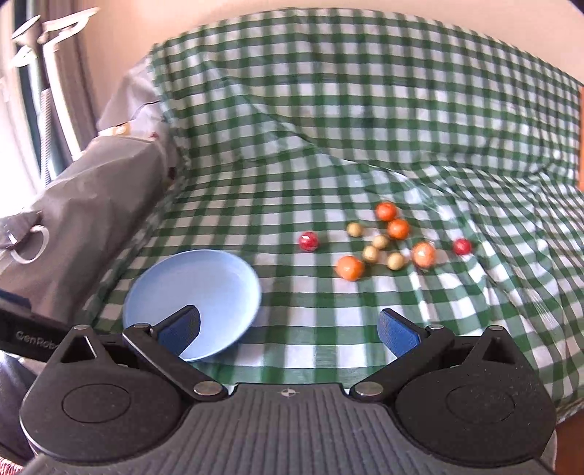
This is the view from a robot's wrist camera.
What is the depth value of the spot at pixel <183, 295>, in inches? About 14.6 in
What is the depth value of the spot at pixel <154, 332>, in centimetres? About 8.7 cm
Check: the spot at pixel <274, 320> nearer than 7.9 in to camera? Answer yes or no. No
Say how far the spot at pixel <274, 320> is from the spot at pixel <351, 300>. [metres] About 0.114 m
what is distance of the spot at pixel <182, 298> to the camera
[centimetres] About 36.7 cm
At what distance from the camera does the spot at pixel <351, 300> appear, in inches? About 15.0 in
